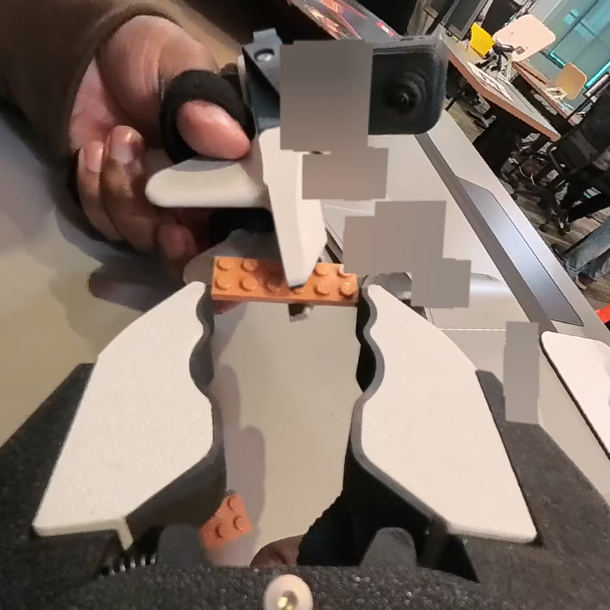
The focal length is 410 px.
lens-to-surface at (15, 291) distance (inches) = 7
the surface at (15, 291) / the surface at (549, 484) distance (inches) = 8
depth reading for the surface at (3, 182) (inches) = 8
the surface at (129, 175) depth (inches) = 7
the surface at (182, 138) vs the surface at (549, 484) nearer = surface at (549, 484)
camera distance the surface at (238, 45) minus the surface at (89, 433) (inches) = 16
